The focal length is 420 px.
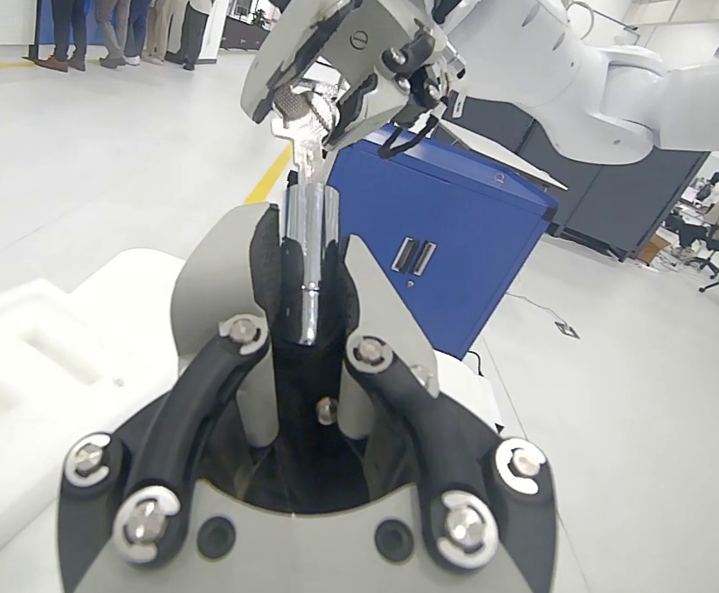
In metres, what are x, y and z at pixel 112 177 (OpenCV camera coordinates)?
(-1.303, -0.618, 2.003)

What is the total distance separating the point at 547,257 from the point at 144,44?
15.814 ft

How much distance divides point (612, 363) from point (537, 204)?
1700 millimetres

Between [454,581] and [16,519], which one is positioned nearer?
[454,581]

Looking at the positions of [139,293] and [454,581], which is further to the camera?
[139,293]

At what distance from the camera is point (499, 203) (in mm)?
1180

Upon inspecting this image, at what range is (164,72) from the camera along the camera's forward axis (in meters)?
4.501

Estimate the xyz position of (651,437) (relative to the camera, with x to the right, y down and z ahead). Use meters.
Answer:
(1.267, 0.608, 1.993)

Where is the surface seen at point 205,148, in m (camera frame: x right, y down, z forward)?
(-1.119, -1.072, 2.849)

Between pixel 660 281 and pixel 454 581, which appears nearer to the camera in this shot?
pixel 454 581

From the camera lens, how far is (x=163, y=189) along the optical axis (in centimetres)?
211.5

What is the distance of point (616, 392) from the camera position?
7.313 ft

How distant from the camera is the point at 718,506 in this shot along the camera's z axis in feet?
5.698

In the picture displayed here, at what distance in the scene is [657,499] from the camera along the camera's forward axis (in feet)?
5.402

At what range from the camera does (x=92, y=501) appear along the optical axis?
0.064m

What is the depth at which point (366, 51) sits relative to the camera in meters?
0.185

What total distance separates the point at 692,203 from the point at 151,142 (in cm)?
629.0

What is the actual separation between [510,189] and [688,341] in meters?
2.786

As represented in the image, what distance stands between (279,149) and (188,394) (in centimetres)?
367.0

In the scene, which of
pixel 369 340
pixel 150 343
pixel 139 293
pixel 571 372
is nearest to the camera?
pixel 369 340

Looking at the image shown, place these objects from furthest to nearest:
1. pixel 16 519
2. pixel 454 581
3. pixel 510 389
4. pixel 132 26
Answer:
pixel 132 26 > pixel 510 389 > pixel 16 519 > pixel 454 581

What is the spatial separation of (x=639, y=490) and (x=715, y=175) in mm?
5636

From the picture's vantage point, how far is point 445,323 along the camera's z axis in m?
1.399
